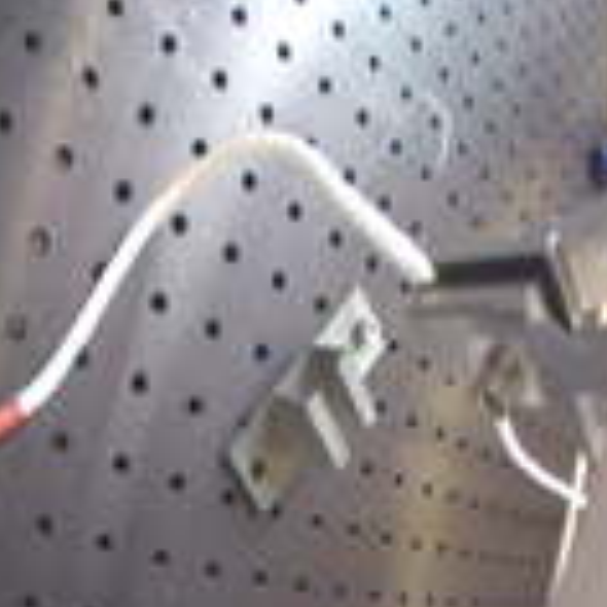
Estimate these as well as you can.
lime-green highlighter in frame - No.
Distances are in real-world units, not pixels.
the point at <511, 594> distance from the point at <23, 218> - 364 millimeters.
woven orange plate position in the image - Not in this picture.
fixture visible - Yes.
